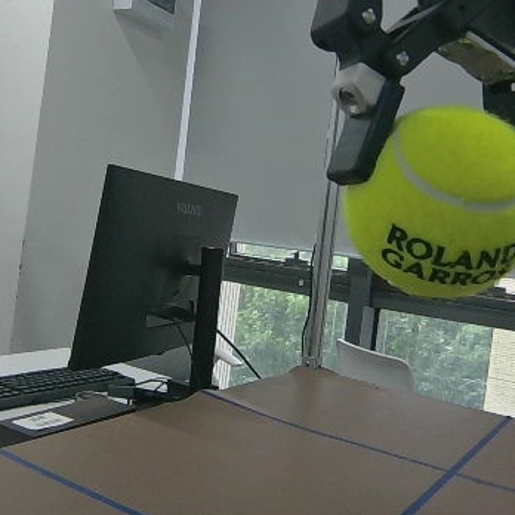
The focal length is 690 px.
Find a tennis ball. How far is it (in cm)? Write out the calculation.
Pixel: (447, 213)
Edges: (390, 281), (509, 125)
Apparent span = sqrt((509 - 390)**2 + (281 - 125)**2) = 196 px
Actual span ~ 6.5 cm
Depth = focal length * actual span / apparent span = 690 * 6.5 / 196 = 22.9 cm
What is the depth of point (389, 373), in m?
2.047
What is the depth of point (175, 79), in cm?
298.1
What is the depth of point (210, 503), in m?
0.691
